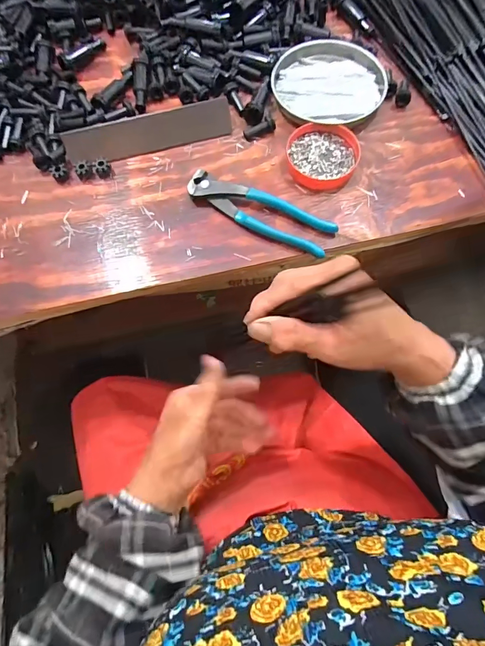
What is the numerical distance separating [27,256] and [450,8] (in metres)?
0.59

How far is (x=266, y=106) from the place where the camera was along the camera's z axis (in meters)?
0.46

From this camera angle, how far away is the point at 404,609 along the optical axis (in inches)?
7.73

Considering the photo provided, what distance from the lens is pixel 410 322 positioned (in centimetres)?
26.5

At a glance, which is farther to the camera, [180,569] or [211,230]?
[211,230]

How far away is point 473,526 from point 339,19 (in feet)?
2.00

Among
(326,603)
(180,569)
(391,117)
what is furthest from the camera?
(391,117)

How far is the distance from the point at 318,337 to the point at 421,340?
0.08m

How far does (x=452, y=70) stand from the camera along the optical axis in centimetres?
44.5

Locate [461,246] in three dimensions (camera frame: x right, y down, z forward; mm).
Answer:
(546, -190, 928)

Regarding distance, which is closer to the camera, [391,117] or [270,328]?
[270,328]

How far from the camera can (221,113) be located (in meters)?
0.44

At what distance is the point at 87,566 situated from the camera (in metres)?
0.30

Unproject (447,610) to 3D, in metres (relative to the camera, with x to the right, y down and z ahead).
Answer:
(0.106, 0.149, 0.192)

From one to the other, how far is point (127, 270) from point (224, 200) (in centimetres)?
12.8

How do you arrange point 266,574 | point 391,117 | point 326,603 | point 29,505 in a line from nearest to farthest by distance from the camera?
1. point 326,603
2. point 266,574
3. point 391,117
4. point 29,505

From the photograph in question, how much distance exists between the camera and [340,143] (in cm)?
43.3

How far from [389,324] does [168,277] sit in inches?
9.06

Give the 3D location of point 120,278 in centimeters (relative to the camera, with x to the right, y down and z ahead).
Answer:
(-12.7, -4.6, 38.6)

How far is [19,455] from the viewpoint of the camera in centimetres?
110.1

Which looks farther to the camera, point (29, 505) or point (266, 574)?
point (29, 505)

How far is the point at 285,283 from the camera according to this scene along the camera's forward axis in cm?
26.5

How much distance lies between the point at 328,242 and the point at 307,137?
139 millimetres
